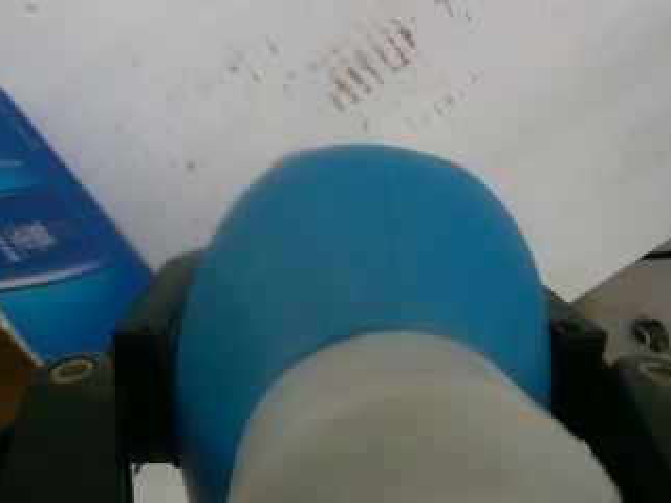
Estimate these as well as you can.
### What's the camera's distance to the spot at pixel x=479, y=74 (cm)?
approximately 34.6 centimeters

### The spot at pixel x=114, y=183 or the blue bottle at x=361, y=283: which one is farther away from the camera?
the spot at pixel x=114, y=183

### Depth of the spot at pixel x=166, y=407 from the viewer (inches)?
approximately 3.0 inches

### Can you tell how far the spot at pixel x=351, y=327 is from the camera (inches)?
approximately 2.7 inches

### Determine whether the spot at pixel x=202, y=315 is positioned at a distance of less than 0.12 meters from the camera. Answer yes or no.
yes

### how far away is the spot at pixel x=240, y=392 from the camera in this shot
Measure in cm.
approximately 6.9 centimeters

